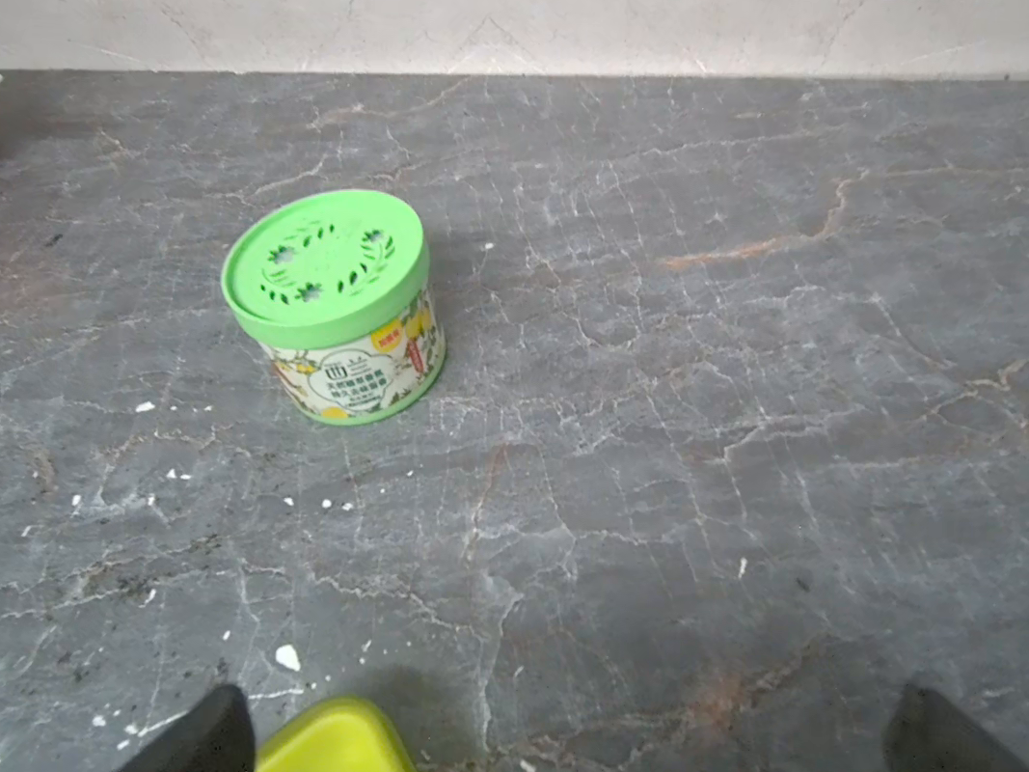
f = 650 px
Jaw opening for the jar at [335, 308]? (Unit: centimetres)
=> Around 5.9 cm
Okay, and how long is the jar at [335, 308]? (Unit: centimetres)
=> Around 8.4 cm
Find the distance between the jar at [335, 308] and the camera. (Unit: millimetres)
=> Around 208 mm
